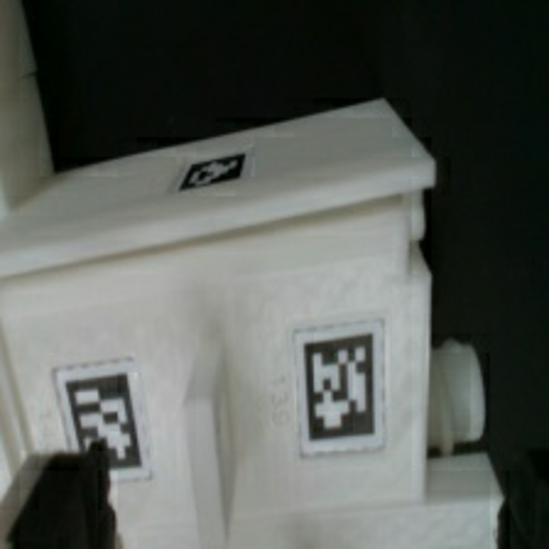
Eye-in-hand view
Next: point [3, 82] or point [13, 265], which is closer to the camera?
Point [13, 265]
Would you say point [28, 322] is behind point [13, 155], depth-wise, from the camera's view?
No
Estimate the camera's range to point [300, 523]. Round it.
Around 13cm
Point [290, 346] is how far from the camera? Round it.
Around 11cm
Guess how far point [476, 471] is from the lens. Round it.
Around 13cm
